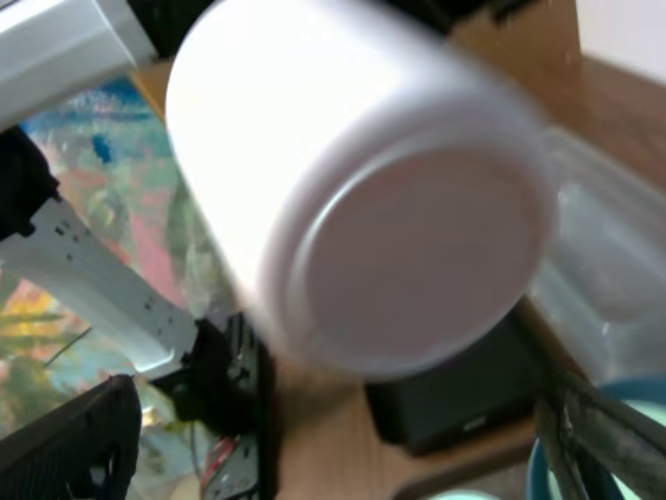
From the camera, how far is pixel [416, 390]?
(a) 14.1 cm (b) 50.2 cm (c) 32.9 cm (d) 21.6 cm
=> b
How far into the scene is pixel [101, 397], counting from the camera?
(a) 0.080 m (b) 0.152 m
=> a
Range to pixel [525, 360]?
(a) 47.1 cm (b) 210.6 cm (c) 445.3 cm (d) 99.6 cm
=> a
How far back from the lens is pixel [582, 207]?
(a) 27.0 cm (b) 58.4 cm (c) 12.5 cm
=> b
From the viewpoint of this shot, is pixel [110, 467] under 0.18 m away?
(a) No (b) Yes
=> b
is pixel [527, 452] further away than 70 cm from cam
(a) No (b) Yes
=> a
